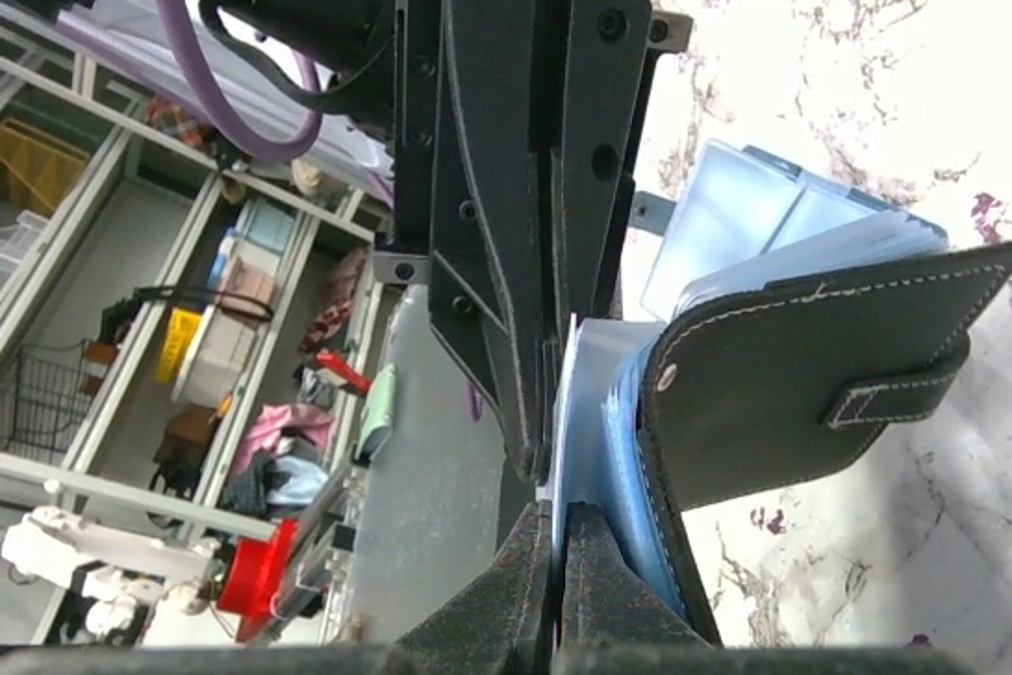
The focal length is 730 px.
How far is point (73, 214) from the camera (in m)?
2.216
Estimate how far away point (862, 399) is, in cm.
16.8
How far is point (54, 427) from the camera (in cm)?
209.2
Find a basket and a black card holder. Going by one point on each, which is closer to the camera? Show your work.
Basket: at (182, 321), depth ≈ 220.5 cm
Black card holder: at (771, 384), depth ≈ 15.5 cm
Compare the depths: 15.5 < 220.5
Answer: black card holder
